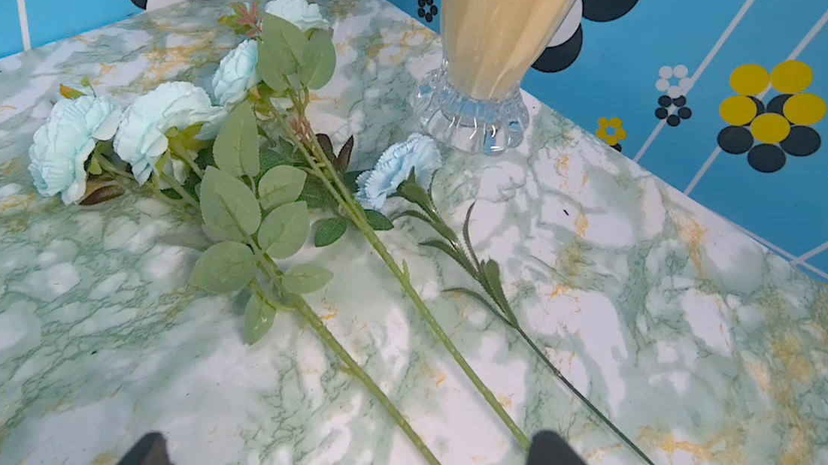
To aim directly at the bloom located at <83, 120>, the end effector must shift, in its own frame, down.
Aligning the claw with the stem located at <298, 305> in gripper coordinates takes 26 mm left and 125 mm down.
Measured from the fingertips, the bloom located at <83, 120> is 315 mm away.
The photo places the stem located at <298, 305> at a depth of 319 mm.
